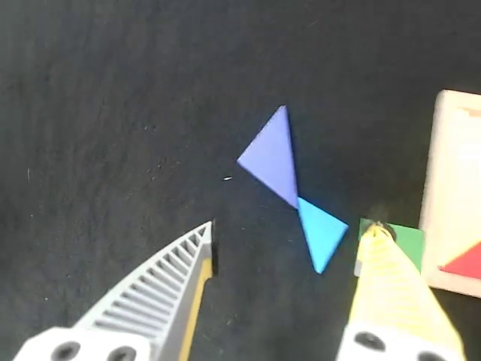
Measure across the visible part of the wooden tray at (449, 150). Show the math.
Physical span ~ 12.1 cm
Opposite edges: (449, 90), (449, 290)
Span in pixels = 290 - 90 = 200 px
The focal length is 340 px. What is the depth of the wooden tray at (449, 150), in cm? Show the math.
Distance from the camera = focal length * physical span / span in pixels = 340 * 12.1 / 200 = 20.6 cm
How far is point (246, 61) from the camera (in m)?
0.230
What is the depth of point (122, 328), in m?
0.080
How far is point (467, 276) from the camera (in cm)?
20.0
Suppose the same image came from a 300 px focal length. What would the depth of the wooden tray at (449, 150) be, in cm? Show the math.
Distance from the camera = focal length * physical span / span in pixels = 300 * 12.1 / 200 = 18.1 cm
